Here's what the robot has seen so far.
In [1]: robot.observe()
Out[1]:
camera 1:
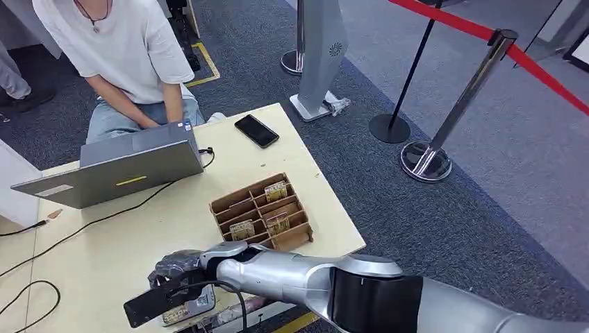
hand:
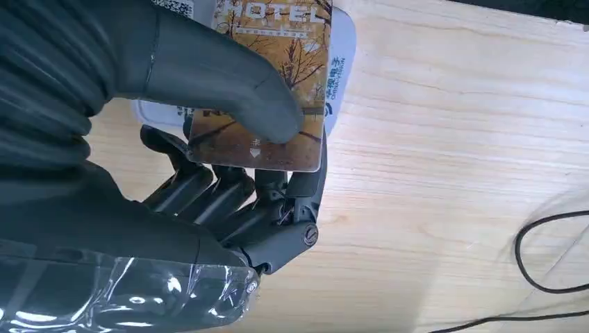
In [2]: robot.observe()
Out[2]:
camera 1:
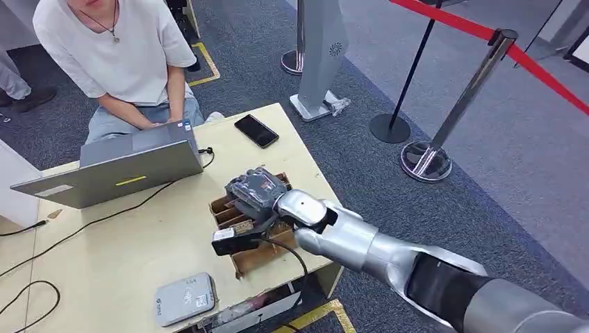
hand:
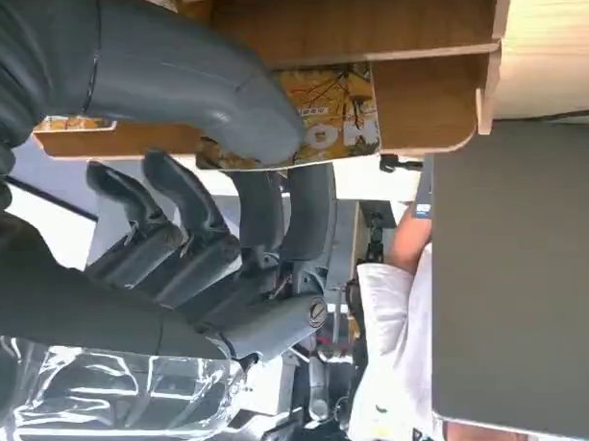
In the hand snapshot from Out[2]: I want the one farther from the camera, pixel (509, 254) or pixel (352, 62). That's pixel (509, 254).
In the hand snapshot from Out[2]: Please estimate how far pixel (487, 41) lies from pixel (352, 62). That's roughly 0.041m.
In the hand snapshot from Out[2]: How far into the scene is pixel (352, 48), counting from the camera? It's 0.135m away.
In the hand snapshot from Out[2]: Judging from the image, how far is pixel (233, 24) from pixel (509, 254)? Estimated: 0.227m.
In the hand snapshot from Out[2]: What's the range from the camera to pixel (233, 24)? About 0.151m from the camera.
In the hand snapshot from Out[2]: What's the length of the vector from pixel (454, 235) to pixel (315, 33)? Just about 0.198m.
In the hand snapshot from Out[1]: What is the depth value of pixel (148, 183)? It's 0.248m away.
